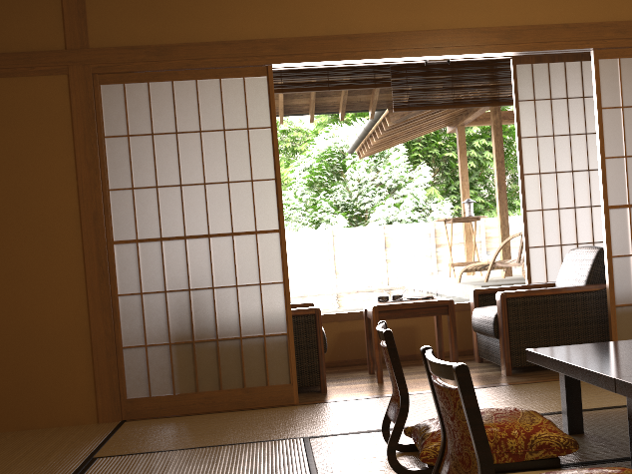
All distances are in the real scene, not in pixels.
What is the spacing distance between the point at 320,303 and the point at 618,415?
5.85 m

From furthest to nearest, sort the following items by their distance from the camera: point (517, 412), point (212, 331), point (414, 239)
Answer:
1. point (414, 239)
2. point (212, 331)
3. point (517, 412)

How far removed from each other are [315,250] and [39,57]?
809 centimetres

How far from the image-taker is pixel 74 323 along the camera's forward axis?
498cm

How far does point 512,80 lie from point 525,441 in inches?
171

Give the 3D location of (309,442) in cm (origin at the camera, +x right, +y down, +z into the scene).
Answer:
(-3, 93, 395)

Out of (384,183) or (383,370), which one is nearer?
(383,370)

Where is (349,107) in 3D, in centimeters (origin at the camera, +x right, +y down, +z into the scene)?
(32, -123, 849)

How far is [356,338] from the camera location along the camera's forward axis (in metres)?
6.74

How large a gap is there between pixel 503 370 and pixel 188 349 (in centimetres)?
336

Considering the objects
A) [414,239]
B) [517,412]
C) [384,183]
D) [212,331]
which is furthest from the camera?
[384,183]

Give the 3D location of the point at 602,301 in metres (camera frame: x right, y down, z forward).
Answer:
(1.82, 0.41, 5.50)

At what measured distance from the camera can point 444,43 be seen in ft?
16.8

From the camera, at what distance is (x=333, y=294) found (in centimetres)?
1182

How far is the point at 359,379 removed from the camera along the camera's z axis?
5.86 m

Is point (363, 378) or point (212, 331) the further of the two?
point (212, 331)

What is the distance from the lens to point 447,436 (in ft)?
8.01

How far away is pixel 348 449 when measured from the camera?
3725mm

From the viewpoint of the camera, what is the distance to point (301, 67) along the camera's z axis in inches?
267

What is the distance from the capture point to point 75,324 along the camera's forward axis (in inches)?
196

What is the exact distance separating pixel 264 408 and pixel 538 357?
1893 millimetres

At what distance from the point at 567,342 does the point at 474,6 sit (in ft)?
7.01

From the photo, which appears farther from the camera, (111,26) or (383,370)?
(383,370)
